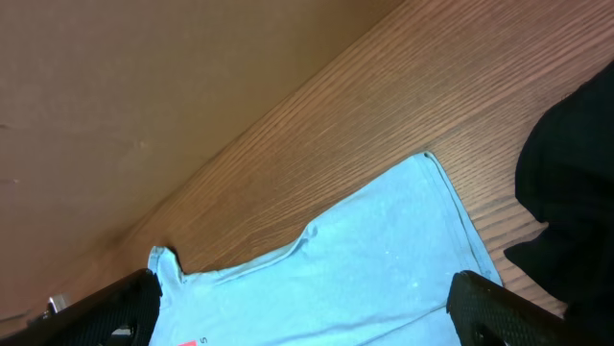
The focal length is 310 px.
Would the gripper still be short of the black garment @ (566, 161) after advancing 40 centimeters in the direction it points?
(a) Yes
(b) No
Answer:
b
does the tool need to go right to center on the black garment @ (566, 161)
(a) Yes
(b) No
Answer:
a
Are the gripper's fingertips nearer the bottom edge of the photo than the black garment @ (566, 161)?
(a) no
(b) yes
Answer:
b
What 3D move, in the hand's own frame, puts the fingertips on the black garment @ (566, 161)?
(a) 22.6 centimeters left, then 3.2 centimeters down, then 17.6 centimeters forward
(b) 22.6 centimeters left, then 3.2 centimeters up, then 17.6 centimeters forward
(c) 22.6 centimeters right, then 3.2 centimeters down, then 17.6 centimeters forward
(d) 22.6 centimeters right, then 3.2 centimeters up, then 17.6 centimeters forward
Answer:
c
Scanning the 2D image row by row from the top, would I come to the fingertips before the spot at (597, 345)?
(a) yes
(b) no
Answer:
a
